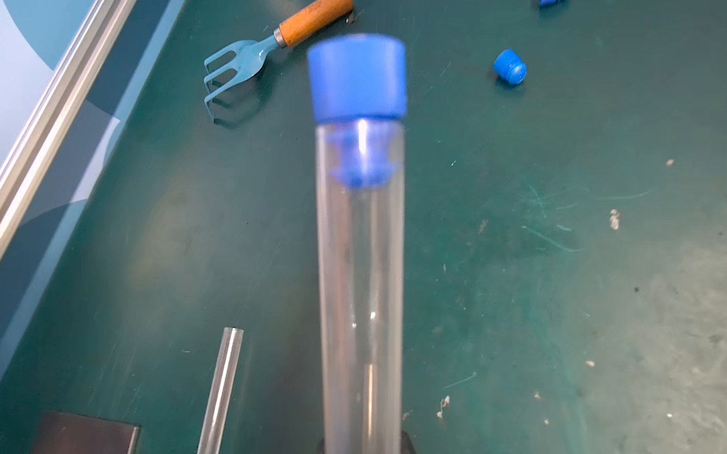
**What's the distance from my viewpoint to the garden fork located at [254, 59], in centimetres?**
Around 37.1 centimetres.

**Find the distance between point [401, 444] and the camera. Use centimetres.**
Its depth is about 6.9 centimetres.

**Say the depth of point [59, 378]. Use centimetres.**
It's 33.5 centimetres away.

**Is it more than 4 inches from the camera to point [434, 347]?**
yes

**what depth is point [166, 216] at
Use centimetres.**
Somewhere near 36.1 centimetres.

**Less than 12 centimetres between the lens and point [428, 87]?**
no

